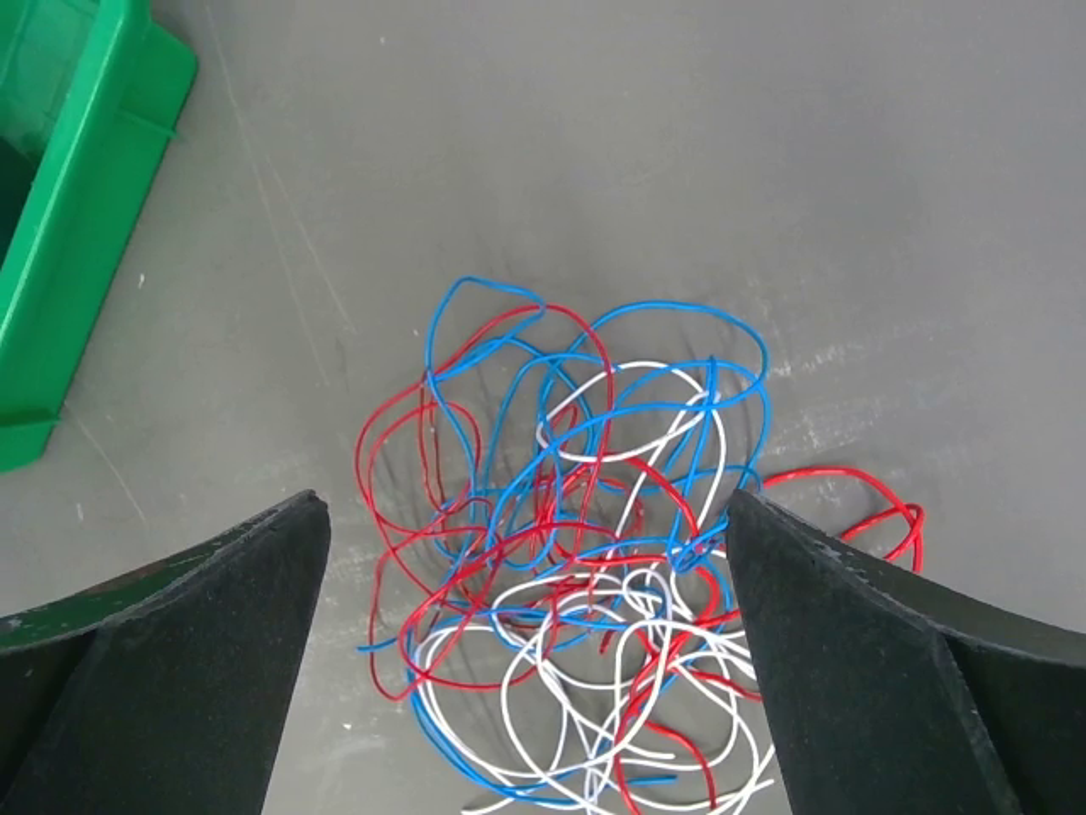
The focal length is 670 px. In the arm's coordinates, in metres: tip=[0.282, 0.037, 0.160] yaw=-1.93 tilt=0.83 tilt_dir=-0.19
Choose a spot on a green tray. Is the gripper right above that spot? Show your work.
Green tray: pixel (95, 84)
Where the gripper would land: (588, 441)
Error right in the image: about -0.179 m
Error up in the image: about 0.135 m
Image right, in the arm's axes = (cos(yaw), sin(yaw)) = (cos(-1.93), sin(-1.93)) = (-0.352, -0.936)
Image up, in the arm's axes = (-sin(yaw), cos(yaw)) = (0.936, -0.352)
Move = error right * image right + error up * image up = -0.179 * (-0.352, -0.936) + 0.135 * (0.936, -0.352) = (0.189, 0.120) m
New position = tip + move = (0.282, 0.037) + (0.189, 0.120) = (0.471, 0.157) m
Length of the move = sqrt(0.189^2 + 0.120^2) = 0.224 m
Lined up (within 0.02 m)? 0.224 >= 0.02, so no
